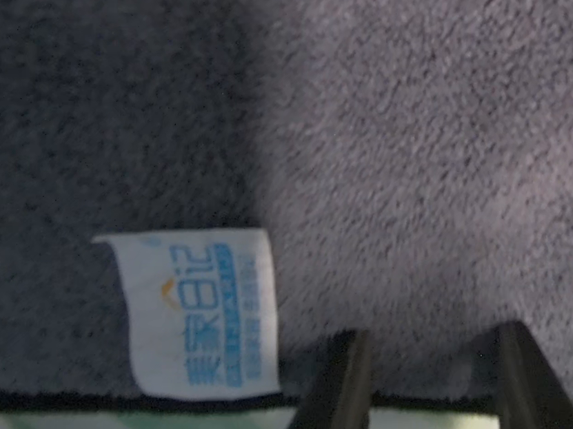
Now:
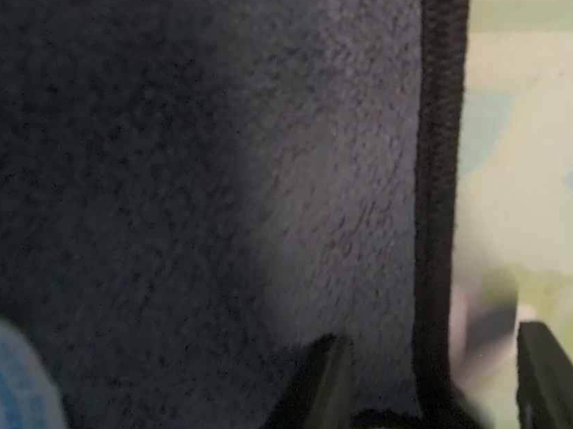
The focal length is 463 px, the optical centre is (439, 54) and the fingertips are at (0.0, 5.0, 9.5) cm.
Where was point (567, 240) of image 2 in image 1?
out of view
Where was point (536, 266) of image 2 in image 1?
out of view
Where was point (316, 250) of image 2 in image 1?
[545, 221]
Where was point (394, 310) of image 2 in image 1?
out of view
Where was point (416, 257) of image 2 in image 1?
out of view
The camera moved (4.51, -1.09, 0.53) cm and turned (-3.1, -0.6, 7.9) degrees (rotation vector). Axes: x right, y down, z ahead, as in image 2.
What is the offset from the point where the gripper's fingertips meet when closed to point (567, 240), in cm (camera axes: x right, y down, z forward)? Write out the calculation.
Match in image 1: out of view, so can't triangulate
Depth ≈ 8.9 cm
Right of the camera ≈ 2.5 cm
Down from the camera ≈ 3.4 cm
From the fingertips = (right, down, depth) − fingertips = (2.5, 3.4, 8.9) − (0.0, 5.0, 9.5) = (2.5, -1.6, -0.6) cm
Between the fingers? maybe
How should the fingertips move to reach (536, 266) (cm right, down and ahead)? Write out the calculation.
Match in image 1: out of view, so can't triangulate
Depth ≈ 9.0 cm
Right of the camera ≈ 1.9 cm
Down from the camera ≈ 3.9 cm
From the fingertips = (right, down, depth) − fingertips = (1.9, 3.9, 9.0) − (0.0, 5.0, 9.5) = (1.9, -1.1, -0.5) cm
Between the fingers? maybe
